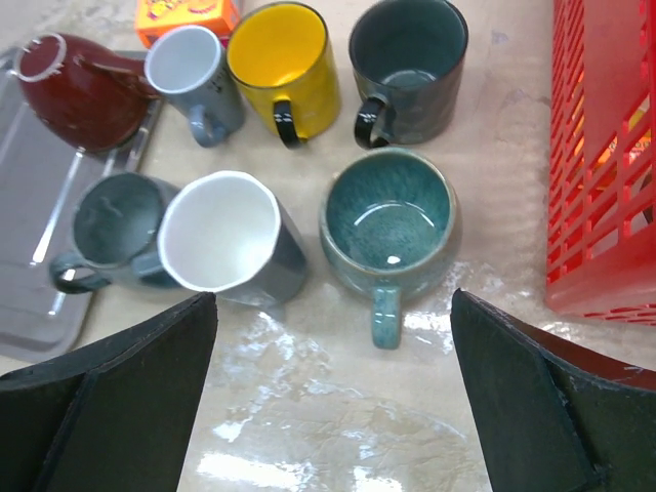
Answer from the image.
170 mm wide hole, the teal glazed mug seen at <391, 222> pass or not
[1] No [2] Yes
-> 2
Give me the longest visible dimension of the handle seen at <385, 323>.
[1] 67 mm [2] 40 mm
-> 2
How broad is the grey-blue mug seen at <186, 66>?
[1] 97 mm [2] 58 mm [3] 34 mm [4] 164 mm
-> 2
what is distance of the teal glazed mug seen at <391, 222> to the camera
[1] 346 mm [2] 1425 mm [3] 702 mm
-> 1
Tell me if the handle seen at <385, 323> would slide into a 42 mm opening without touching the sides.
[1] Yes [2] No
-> 1
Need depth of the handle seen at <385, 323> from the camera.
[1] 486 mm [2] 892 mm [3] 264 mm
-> 3
